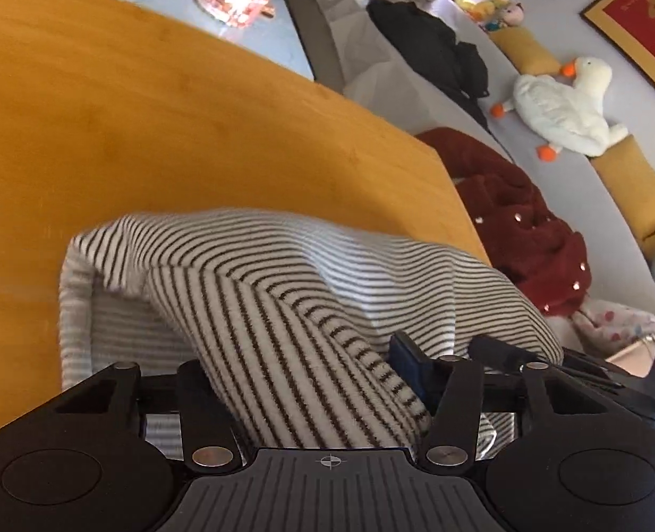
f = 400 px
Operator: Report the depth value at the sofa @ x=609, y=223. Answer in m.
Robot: roughly 1.182m
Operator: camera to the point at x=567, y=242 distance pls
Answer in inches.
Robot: roughly 31.6in
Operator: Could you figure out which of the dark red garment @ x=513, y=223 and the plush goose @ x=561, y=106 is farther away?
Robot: the plush goose
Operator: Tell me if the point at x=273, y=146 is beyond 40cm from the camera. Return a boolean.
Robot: false
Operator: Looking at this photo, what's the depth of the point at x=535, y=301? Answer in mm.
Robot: roughly 729mm
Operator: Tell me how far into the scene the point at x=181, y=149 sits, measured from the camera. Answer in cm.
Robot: roughly 21.7cm
